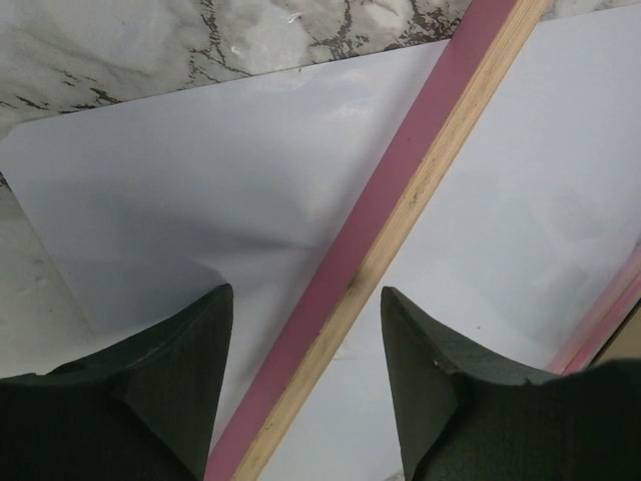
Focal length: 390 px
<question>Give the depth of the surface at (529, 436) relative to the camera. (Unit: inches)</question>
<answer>1.9</answer>
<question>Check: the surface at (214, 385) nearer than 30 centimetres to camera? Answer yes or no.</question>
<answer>yes</answer>
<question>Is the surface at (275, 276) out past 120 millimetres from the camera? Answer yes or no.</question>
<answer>yes</answer>
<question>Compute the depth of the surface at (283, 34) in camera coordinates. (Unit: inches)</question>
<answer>4.7</answer>
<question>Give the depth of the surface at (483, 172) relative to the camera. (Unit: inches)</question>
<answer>7.8</answer>
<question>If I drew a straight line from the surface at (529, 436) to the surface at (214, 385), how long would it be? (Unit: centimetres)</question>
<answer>9.7</answer>
